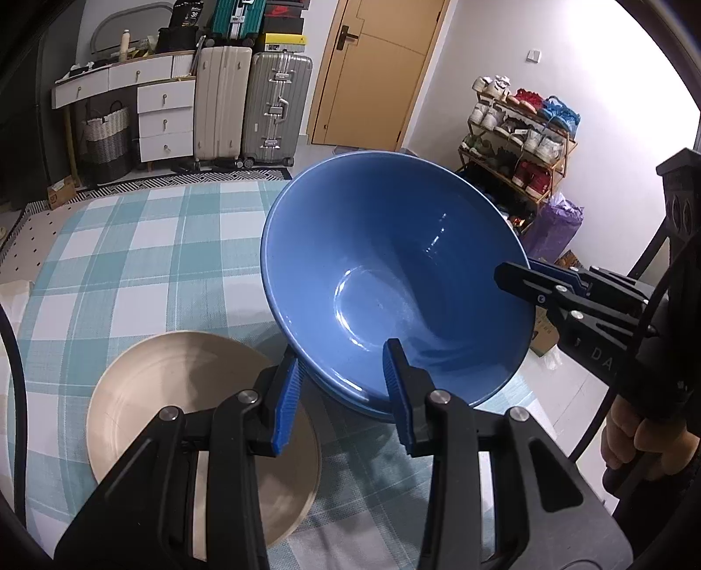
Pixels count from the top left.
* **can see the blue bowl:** YES
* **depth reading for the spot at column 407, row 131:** 292.7 centimeters
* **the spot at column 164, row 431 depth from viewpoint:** 6.4 centimeters
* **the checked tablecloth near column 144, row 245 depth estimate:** 42.8 centimeters
